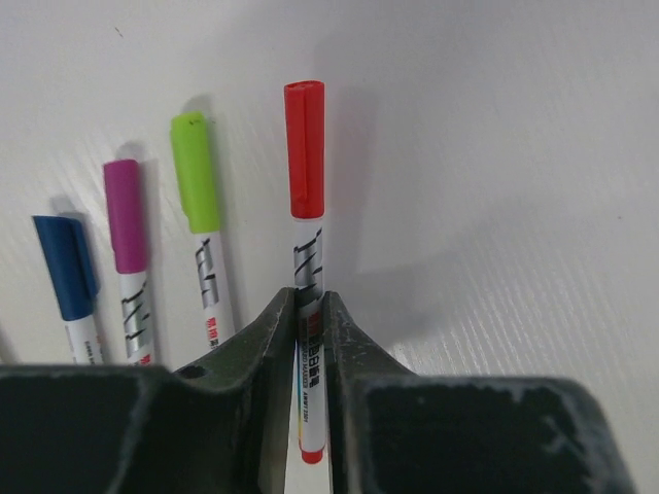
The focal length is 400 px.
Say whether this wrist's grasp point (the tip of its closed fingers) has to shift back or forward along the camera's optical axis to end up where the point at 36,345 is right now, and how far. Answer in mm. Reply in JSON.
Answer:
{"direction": "forward", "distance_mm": 21}

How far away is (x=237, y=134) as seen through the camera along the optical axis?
0.146 m

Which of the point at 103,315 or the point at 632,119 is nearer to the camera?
the point at 632,119

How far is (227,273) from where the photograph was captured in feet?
0.512

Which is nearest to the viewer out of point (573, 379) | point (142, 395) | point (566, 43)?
point (142, 395)

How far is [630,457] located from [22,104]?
27.0 cm

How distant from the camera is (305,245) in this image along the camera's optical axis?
0.446 ft

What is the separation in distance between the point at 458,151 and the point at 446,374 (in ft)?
0.281

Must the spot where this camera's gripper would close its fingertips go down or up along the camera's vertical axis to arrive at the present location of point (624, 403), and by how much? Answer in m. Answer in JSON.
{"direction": "down", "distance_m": 0.040}

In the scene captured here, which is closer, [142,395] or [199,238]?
[142,395]

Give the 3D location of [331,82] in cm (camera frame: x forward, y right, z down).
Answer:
(14.0, 0.1, -5.8)

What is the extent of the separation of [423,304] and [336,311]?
4.9 centimetres

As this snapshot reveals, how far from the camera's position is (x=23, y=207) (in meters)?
0.159

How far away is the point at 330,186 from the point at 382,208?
2.1 centimetres

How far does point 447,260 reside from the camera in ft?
0.484

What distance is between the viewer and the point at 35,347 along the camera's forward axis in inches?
6.69

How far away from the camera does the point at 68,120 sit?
0.495 ft

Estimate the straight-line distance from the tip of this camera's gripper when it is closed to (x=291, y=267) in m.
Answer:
0.020

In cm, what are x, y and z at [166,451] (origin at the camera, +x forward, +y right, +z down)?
(4.0, -1.6, 2.0)

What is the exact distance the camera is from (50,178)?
15.6 cm

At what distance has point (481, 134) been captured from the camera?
0.139 meters

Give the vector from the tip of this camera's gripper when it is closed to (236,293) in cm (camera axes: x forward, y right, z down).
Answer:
(0.8, -3.7, -0.2)

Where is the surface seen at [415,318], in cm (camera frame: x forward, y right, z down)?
(15.3, 3.3, 2.6)

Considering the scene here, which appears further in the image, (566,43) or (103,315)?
(103,315)

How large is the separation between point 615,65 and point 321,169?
102mm

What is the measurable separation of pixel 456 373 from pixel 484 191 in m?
0.070

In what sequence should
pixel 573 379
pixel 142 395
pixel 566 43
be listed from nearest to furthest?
pixel 142 395 < pixel 566 43 < pixel 573 379
